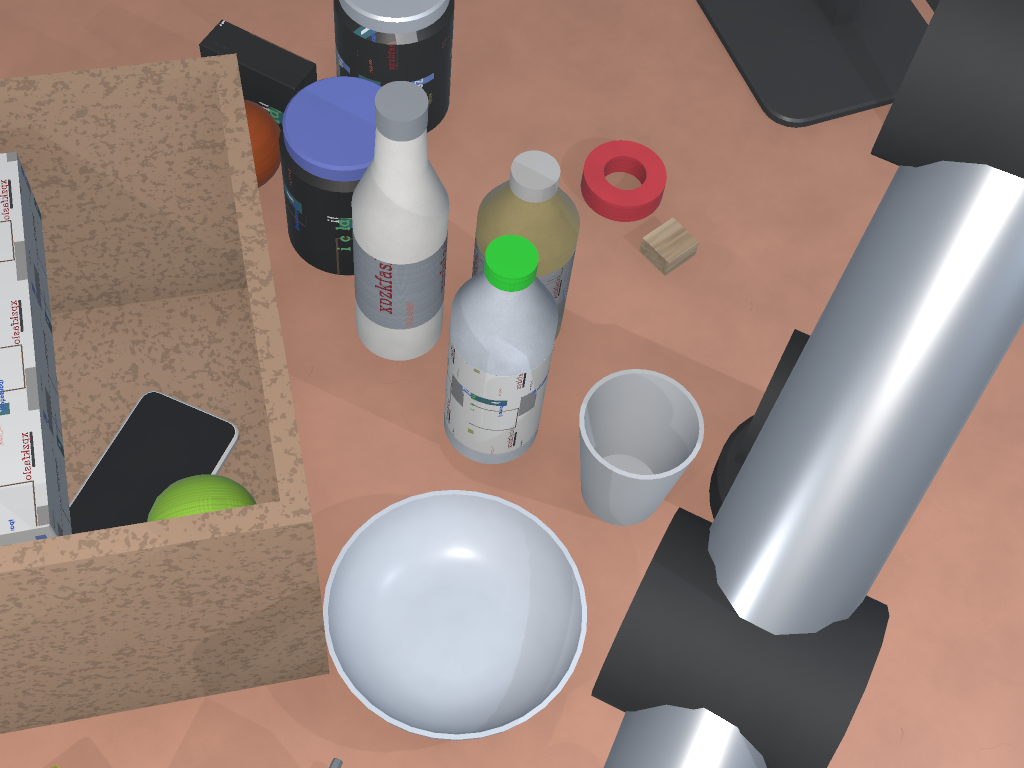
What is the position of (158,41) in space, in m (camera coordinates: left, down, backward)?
(0.275, -0.267, -1.112)

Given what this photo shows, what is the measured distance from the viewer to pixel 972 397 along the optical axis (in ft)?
1.765

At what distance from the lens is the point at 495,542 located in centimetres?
90.2

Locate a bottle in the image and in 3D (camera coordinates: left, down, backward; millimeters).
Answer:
(499, 355), at (7, -17, -830)

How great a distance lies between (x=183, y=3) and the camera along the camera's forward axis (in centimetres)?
113.4

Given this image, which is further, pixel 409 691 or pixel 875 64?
pixel 875 64

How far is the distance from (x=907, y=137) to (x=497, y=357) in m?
0.362

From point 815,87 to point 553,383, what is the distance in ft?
1.132

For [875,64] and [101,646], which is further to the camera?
[875,64]

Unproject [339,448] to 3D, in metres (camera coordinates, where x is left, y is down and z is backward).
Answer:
(0.114, 0.043, -0.945)

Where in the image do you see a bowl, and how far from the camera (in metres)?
(455, 615), 0.887 metres

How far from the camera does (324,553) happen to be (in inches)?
35.68

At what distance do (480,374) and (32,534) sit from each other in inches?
10.84

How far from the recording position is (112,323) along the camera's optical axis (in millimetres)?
977

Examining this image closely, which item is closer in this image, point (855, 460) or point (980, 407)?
point (855, 460)

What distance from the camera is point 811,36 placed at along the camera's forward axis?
1.152 metres

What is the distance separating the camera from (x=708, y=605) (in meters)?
0.567

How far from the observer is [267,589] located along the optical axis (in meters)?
0.736

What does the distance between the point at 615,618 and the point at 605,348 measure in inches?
7.87
